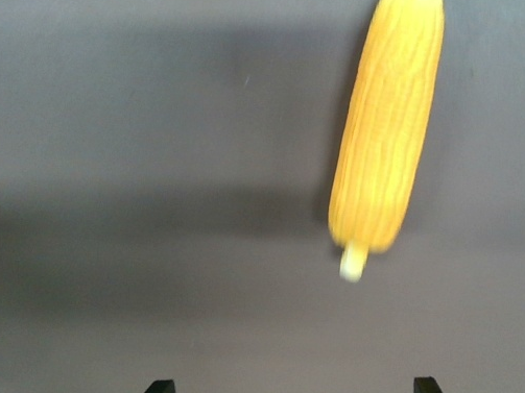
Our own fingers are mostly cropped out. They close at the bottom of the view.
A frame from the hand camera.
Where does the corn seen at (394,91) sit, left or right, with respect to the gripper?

right

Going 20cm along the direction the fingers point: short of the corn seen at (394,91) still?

no

